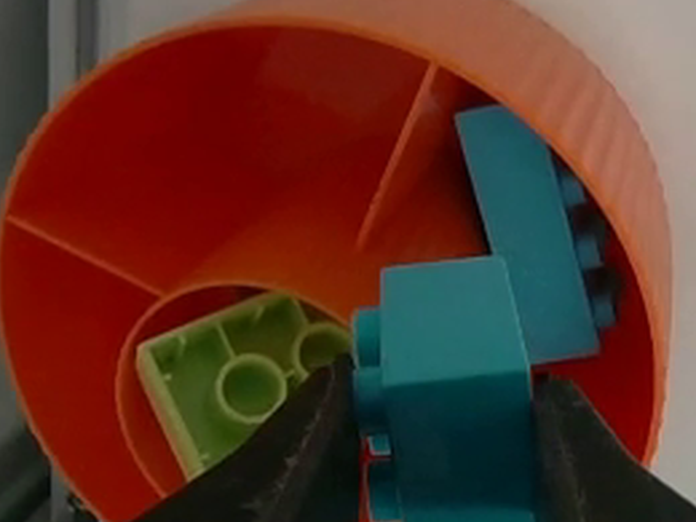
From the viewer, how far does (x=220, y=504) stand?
0.097m

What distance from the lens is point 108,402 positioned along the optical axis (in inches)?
10.56

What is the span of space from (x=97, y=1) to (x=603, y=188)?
8.97 inches

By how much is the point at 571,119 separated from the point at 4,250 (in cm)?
12.5

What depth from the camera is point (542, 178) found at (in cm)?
22.2

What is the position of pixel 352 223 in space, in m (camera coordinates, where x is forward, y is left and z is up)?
(0.216, -0.001, 0.008)

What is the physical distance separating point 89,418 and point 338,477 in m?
0.163

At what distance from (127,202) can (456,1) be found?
8.8 centimetres

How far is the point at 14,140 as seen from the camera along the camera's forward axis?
44.6 cm

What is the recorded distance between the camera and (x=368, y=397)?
0.135 meters

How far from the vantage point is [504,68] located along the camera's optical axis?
198 mm

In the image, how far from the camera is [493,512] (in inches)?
5.49

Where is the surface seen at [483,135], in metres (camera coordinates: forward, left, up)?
(0.223, -0.029, 0.027)

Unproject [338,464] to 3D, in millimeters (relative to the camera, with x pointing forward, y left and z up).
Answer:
(115, 1, -22)

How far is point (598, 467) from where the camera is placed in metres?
0.100

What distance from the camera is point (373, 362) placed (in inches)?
5.58

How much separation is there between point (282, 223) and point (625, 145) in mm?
79

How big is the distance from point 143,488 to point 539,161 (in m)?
0.127
